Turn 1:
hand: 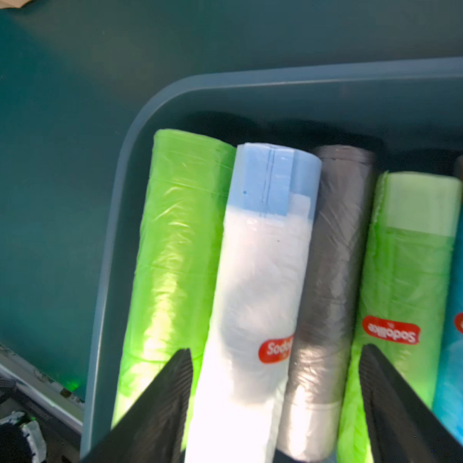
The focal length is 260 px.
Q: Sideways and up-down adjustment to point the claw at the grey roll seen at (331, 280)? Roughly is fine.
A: Slide 0.03 meters right and 0.00 meters up.
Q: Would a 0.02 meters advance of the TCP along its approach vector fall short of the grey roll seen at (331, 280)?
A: Yes.
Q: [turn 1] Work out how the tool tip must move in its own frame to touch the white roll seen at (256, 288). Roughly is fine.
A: Go 0.01 meters left, 0.01 meters up and 0.03 meters forward.
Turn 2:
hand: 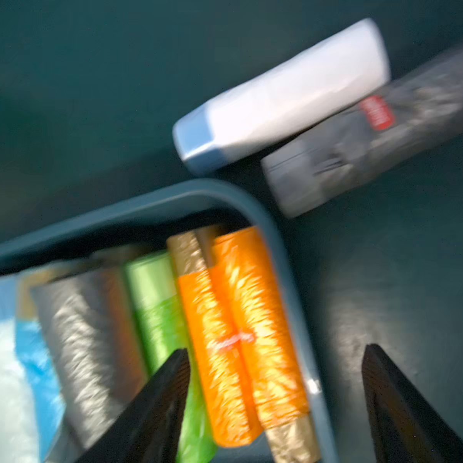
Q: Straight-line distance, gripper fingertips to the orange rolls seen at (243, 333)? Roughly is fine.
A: I'd put it at 0.09 meters.
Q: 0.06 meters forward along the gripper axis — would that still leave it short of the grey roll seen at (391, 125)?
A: Yes.
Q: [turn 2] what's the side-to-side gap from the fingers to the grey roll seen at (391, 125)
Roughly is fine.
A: Roughly 0.07 meters right for the grey roll seen at (391, 125).
